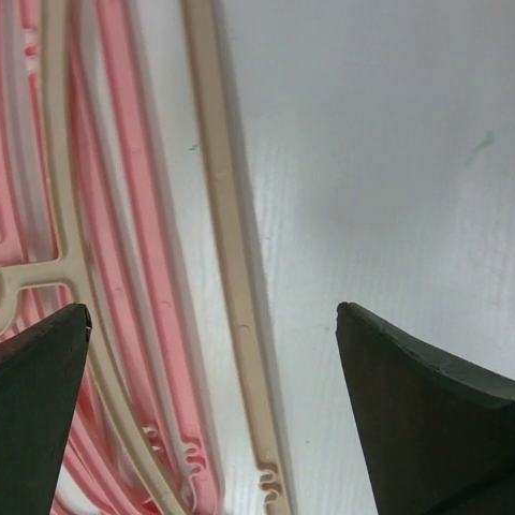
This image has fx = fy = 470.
Hauling the beige hook at 64,270 over to the beige strip at 196,31, which side of the beige hook at 64,270 is the trailing side, right or left? left
Moving the center of a region of interest from the beige hook at 64,270 over to the beige strip at 196,31, is the horizontal move to the left or right? right
